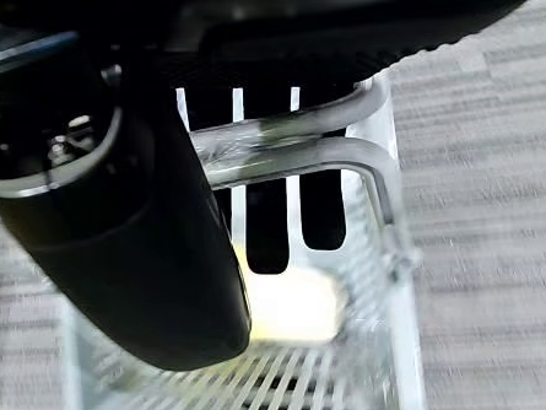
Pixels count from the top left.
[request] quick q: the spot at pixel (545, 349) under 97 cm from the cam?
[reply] Yes.
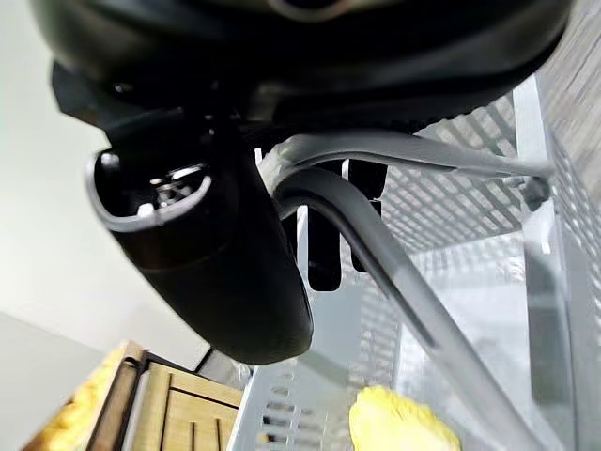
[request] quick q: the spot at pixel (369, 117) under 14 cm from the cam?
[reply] Yes.
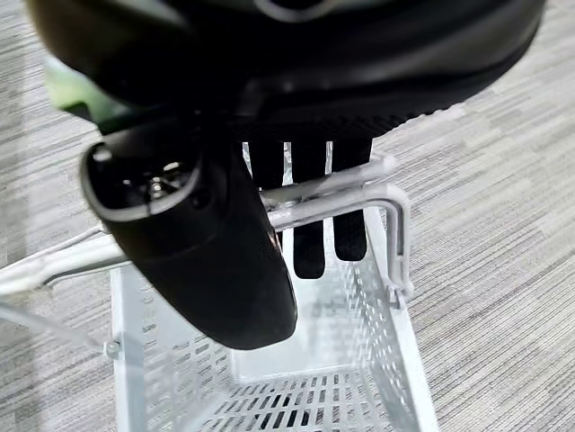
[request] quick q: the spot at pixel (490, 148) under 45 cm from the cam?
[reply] No.
